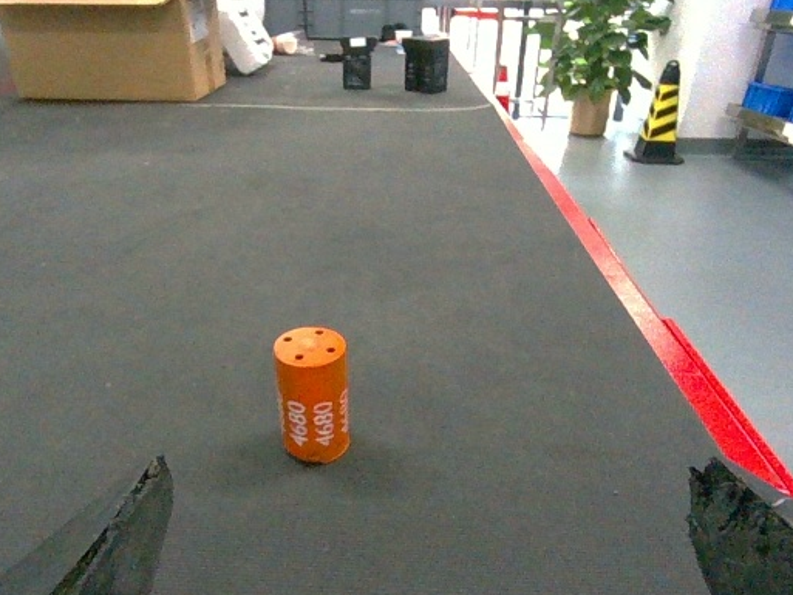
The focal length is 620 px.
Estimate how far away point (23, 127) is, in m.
1.264
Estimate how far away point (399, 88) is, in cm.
167.8
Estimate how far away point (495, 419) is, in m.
0.435
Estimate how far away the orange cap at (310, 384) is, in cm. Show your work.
True span ≈ 8.6 cm
Edges: (308, 326), (314, 462)
Span in the image = √((314 − 308)² + (462 − 326)²) = 136 px
Depth = focal length × true span ÷ span in the image = 620 × 8.6 ÷ 136 = 39.2 cm
